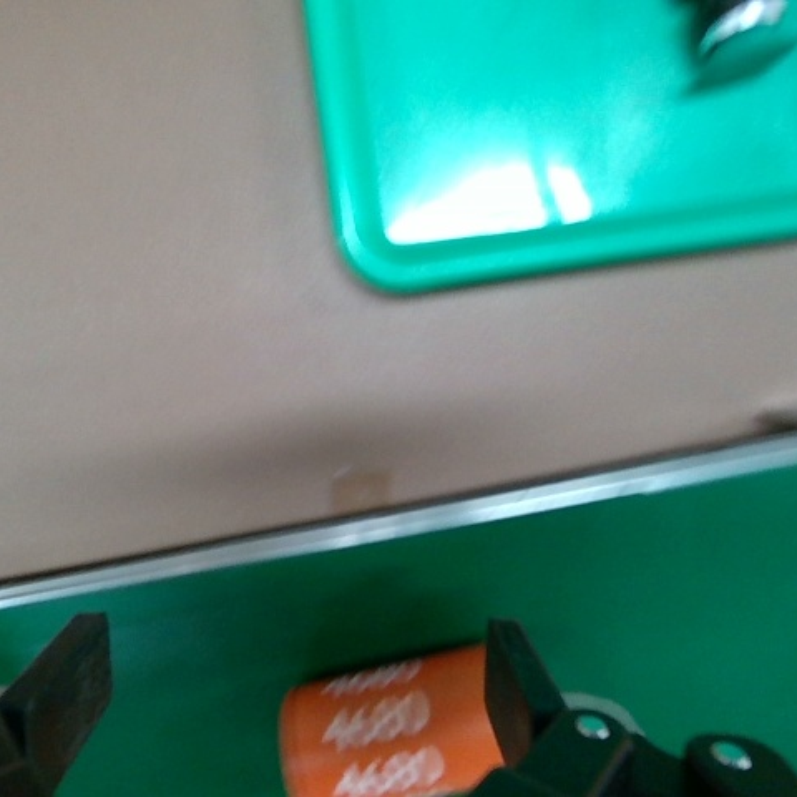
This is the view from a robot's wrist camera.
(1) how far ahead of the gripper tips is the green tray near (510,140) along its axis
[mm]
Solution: around 144 mm
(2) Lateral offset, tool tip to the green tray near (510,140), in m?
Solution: 0.086 m to the right
